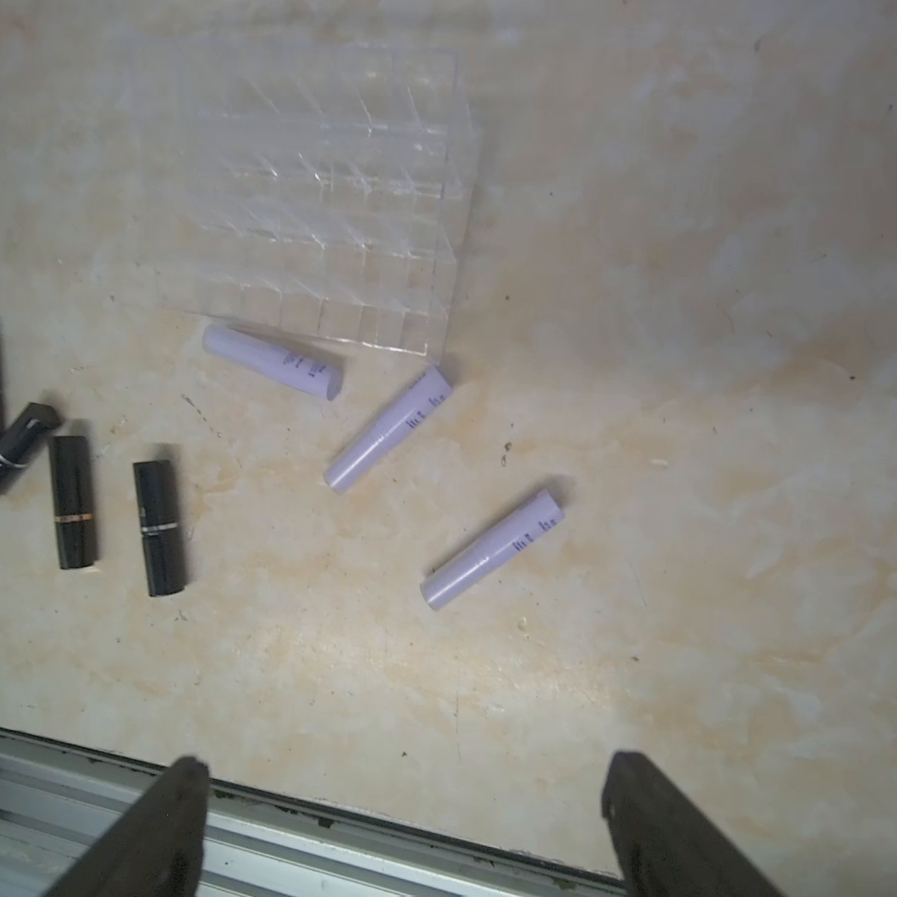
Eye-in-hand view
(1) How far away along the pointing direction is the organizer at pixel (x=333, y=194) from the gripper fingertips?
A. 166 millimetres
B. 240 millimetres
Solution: B
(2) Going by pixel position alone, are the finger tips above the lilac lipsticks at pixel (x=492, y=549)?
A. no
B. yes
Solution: A
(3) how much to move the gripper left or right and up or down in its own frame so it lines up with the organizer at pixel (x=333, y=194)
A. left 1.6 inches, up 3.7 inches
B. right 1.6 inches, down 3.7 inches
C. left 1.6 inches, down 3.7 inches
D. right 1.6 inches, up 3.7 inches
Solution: A
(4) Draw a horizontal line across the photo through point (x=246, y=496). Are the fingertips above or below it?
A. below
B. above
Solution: A
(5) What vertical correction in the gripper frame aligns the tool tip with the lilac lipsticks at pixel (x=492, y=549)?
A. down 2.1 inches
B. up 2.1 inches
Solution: A
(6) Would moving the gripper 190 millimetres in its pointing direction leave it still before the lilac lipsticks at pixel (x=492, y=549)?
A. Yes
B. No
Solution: B
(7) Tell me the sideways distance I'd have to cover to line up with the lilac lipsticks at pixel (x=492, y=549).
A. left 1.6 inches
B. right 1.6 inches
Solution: B
